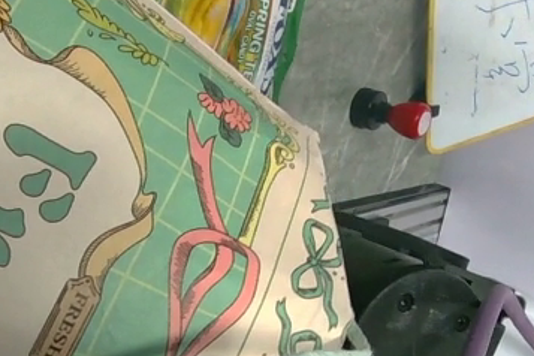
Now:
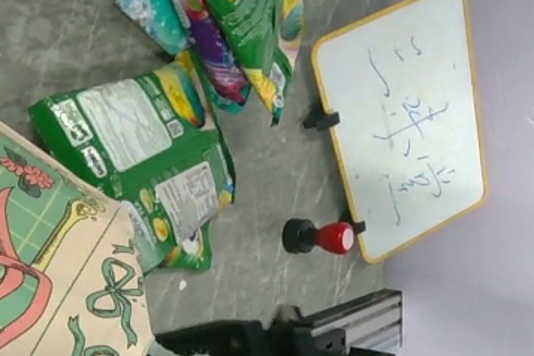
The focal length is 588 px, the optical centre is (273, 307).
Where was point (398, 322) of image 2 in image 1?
[439, 220]
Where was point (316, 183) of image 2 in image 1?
[397, 50]
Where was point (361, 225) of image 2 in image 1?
[435, 109]
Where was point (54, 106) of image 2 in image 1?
out of view
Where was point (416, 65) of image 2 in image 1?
out of view
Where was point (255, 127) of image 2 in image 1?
out of view
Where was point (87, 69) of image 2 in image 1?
out of view
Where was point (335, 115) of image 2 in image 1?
out of view
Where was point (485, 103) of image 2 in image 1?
out of view
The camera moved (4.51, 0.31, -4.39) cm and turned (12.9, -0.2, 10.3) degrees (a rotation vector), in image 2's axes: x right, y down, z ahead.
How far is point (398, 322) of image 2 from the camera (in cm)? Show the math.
In image 1: (439, 220)
Lens distortion: small
With the camera's turn undone = (439, 220) rotated by (-12.9, 0.2, -10.3) degrees = (433, 324)
Disparity in x = 433 - 398 = 35 px
Pixels from centre = 433 - 273 = 160 px
Depth = (focal length · move right - pixels from centre · move ahead) / disparity = (588 · 4.51 - 160 · (-4.39)) / 35 = (2651.88 - (-702.4)) / 35 = 3354.28 / 35 = 95.8 cm
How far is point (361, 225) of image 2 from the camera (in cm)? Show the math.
In image 1: (435, 109)
Lens distortion: small
With the camera's turn undone = (435, 109) rotated by (-12.9, 0.2, -10.3) degrees = (404, 223)
Disparity in x = 404 - 361 = 43 px
Pixels from centre = 404 - 273 = 131 px
Depth = (focal length · move right - pixels from centre · move ahead) / disparity = (588 · 4.51 - 131 · (-4.39)) / 43 = (2651.88 - (-575.09)) / 43 = 3226.97 / 43 = 75.0 cm
